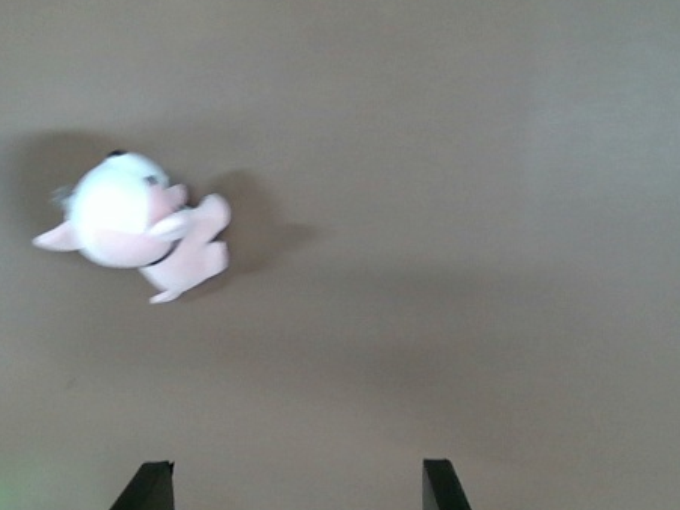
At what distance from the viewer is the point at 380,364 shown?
0.645 metres

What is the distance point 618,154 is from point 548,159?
62mm

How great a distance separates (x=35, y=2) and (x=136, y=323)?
435 millimetres

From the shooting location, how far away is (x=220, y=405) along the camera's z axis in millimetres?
721

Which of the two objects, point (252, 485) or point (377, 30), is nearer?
point (377, 30)

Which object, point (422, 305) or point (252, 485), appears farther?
point (252, 485)

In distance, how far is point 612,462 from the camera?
1.880 feet

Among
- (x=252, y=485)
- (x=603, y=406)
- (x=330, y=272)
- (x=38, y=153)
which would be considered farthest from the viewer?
(x=38, y=153)

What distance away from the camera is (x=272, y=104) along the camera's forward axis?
65.5 centimetres

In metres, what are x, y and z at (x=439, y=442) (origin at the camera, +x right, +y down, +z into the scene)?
(0.108, 0.205, 0.631)

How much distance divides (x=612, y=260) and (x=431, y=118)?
0.733 feet

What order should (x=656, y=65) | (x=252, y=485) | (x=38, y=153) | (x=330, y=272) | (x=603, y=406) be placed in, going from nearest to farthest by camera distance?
(x=656, y=65)
(x=603, y=406)
(x=330, y=272)
(x=252, y=485)
(x=38, y=153)

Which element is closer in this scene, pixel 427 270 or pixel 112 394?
pixel 427 270

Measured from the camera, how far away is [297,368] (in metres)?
0.679

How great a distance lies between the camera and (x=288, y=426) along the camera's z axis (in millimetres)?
691

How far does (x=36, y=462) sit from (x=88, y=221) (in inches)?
19.58

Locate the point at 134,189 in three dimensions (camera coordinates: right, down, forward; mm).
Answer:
(-196, -62, 557)

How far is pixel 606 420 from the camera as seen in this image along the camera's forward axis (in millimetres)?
571

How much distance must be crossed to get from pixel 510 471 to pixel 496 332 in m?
0.150

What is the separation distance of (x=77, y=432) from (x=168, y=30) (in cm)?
55.3

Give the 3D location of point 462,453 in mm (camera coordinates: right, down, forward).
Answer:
(132, 214, 624)

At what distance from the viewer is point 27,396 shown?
833 mm

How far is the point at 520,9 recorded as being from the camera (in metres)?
0.558
